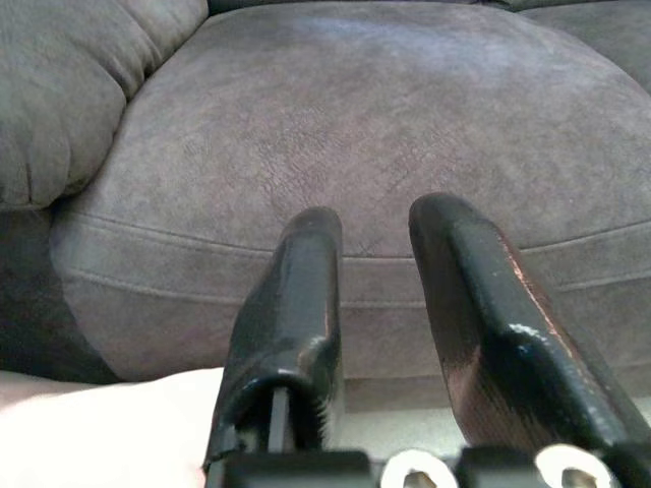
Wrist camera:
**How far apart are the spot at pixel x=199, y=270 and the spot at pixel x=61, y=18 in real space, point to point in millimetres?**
193

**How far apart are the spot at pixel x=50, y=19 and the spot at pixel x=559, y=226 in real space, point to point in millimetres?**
373

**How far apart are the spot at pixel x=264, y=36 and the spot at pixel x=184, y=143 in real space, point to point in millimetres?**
193

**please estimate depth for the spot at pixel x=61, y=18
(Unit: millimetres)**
277

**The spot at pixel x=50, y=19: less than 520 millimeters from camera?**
yes

